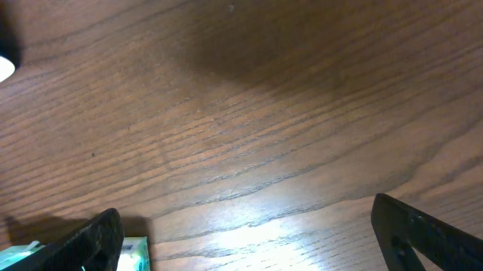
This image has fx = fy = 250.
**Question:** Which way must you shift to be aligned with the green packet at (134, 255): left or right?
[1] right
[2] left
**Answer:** [2] left

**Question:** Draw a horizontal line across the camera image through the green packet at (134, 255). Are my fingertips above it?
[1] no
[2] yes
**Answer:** [2] yes

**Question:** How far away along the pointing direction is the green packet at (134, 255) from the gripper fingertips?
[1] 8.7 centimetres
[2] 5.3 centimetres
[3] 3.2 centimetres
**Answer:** [2] 5.3 centimetres

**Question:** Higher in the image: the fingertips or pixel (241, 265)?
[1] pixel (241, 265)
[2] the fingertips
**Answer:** [2] the fingertips

